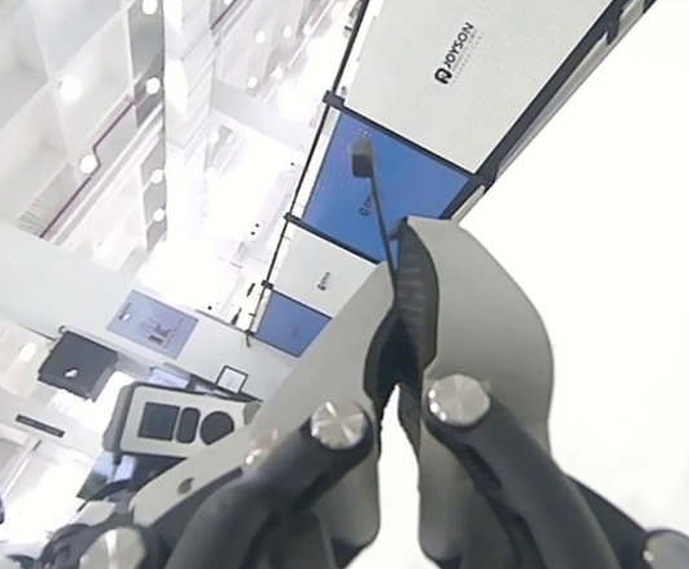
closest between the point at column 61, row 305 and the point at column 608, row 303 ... the point at column 608, row 303
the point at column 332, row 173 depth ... 369cm
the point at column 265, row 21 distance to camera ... 819cm
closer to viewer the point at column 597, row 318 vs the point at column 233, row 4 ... the point at column 597, row 318
